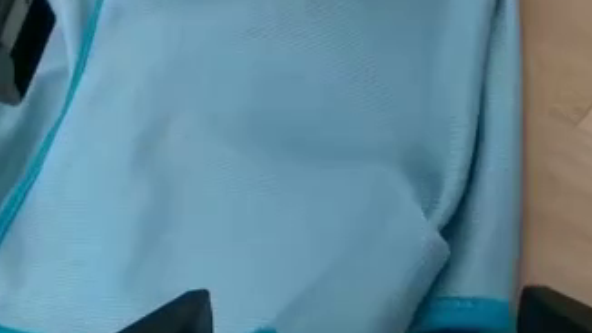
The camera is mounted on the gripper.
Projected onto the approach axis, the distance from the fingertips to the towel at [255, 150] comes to 8.0 cm.
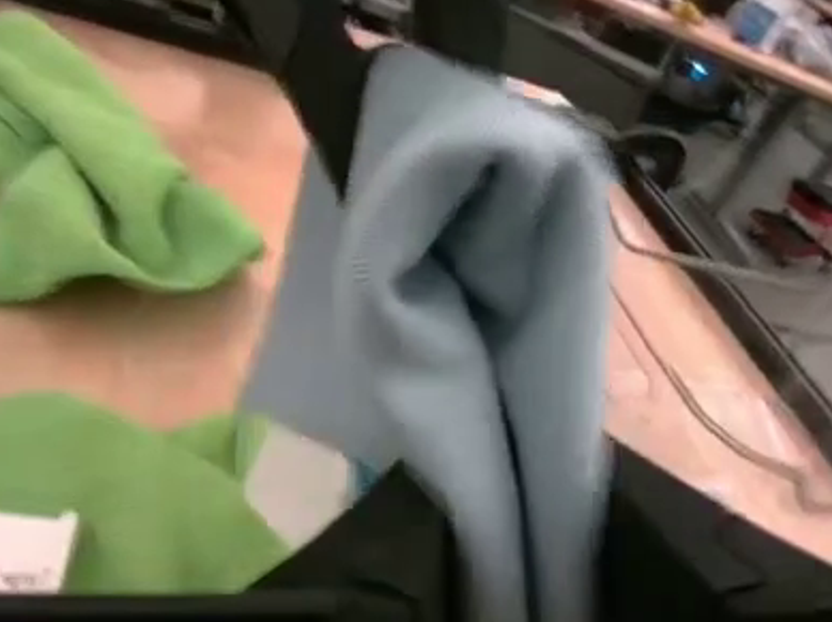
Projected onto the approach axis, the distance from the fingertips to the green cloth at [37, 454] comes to 10.9 cm.
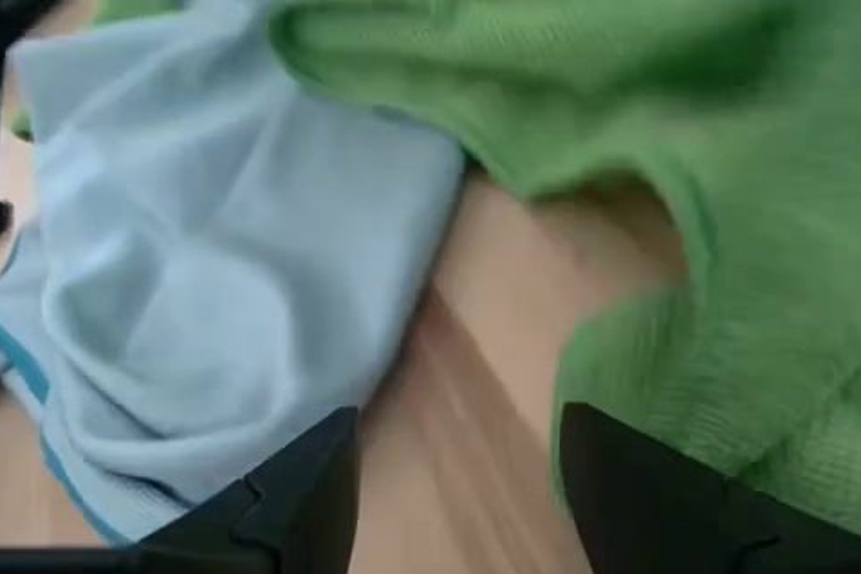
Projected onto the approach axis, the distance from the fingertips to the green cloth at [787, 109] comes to 3.4 cm.
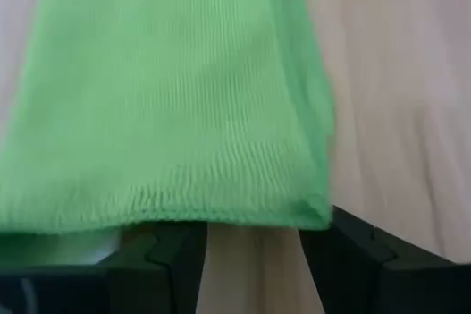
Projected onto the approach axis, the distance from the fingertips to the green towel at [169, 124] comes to 2.4 cm.
